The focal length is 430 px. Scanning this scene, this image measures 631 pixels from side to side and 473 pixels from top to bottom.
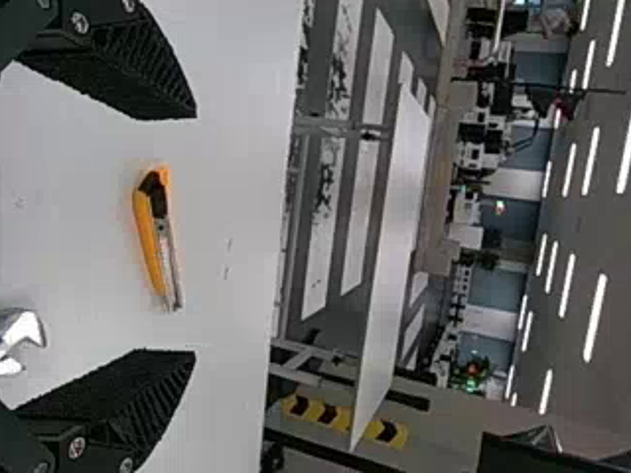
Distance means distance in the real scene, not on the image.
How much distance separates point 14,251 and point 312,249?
2.441m

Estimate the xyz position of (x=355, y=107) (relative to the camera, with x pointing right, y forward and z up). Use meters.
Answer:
(0.295, 3.050, 0.928)

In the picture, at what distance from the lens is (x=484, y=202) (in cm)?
1031.2

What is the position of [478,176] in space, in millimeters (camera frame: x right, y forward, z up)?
(3314, 8445, 1226)

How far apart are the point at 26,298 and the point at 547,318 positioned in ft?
30.491

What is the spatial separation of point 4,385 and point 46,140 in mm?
179

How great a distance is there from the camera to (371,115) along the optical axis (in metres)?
3.402

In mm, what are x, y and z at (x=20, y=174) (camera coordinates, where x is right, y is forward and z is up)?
(-202, 310, 43)

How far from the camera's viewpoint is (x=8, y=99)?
29.5cm

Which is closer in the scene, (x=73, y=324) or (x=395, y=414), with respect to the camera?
(x=73, y=324)

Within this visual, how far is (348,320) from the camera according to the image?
3697 millimetres

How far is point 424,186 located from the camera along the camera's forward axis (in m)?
6.318

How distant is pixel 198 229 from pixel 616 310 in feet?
18.841

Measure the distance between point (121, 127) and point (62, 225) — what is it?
0.096 metres

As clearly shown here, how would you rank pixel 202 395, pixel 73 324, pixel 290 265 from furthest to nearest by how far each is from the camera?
1. pixel 290 265
2. pixel 202 395
3. pixel 73 324

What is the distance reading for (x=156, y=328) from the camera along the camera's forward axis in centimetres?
46.1

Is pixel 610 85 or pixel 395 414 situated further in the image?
pixel 610 85

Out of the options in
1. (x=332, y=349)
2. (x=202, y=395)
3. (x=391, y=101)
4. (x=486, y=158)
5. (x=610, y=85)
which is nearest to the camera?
(x=202, y=395)

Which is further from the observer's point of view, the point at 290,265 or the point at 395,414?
the point at 395,414

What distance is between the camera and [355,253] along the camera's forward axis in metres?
3.653

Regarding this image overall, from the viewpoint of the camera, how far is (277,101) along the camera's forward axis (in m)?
0.602

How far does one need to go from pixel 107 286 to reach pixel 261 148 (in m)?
0.277

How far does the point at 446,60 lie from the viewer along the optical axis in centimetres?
579.0
